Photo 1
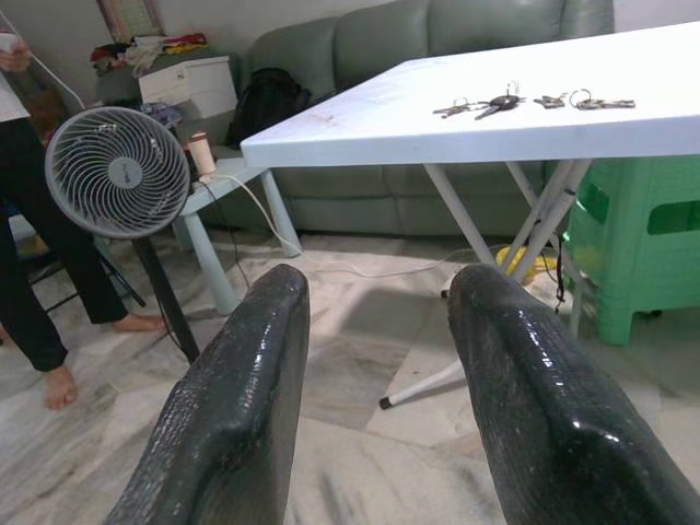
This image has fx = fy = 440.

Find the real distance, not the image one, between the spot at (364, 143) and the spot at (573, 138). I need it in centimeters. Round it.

27cm

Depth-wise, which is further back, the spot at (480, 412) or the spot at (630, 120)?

The spot at (630, 120)

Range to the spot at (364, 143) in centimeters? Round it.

62cm

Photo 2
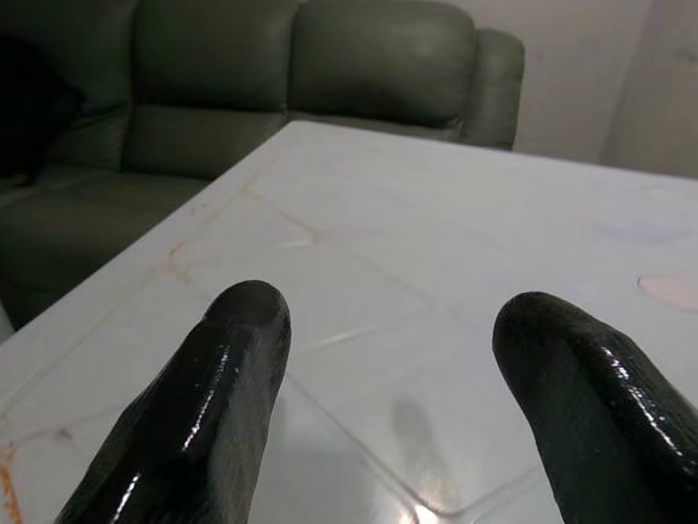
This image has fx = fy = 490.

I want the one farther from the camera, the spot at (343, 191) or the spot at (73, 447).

The spot at (343, 191)

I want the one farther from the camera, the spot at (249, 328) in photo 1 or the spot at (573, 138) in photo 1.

The spot at (573, 138) in photo 1

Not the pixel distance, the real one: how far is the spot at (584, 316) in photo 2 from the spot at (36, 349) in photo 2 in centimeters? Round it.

23cm

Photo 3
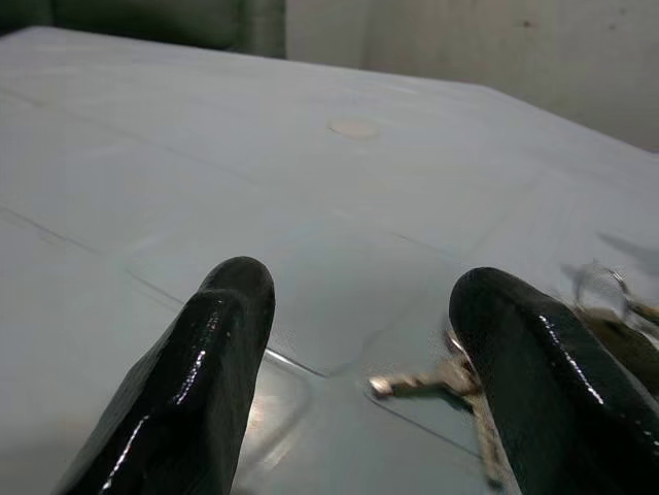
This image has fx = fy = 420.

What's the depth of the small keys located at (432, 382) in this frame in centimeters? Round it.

14cm

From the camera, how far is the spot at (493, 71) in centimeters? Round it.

97cm

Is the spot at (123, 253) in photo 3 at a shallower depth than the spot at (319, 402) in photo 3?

No

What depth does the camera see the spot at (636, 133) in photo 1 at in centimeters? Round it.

46cm

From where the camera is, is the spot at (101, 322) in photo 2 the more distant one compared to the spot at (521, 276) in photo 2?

No

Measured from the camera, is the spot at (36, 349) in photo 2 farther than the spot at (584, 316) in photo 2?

Yes

